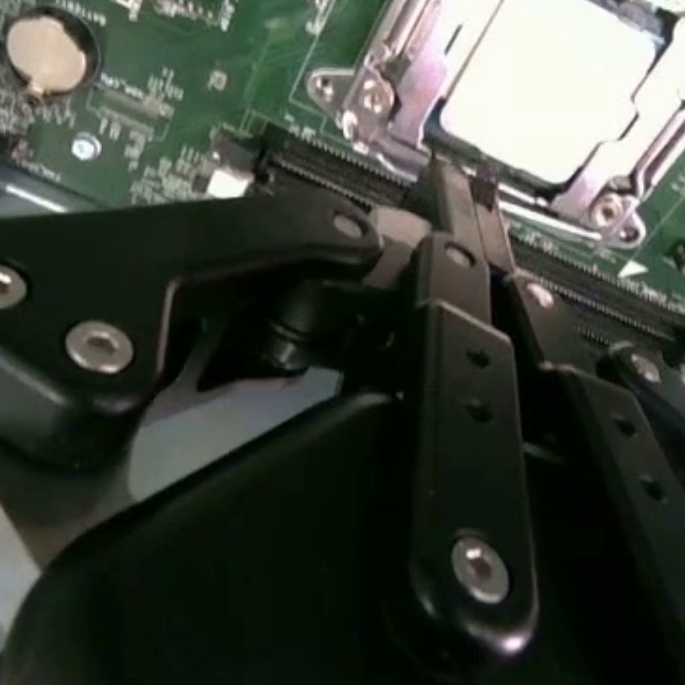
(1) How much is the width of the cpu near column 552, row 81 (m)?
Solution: 0.044 m
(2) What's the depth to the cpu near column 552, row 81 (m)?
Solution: 0.179 m
